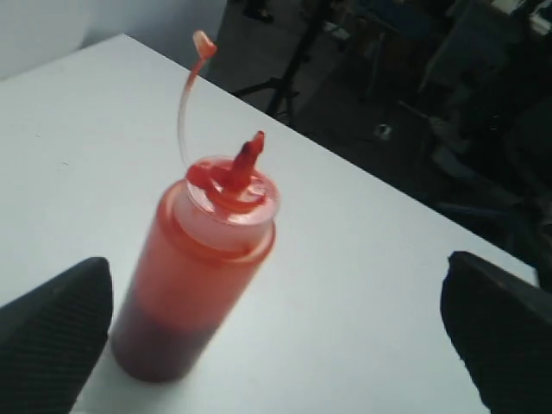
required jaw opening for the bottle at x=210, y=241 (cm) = 6
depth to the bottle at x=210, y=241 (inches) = 8
